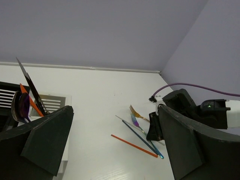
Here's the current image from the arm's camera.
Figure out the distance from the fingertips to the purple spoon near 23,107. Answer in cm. Estimated at 24.3 centimeters.
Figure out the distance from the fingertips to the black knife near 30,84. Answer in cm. Estimated at 29.8 centimeters.
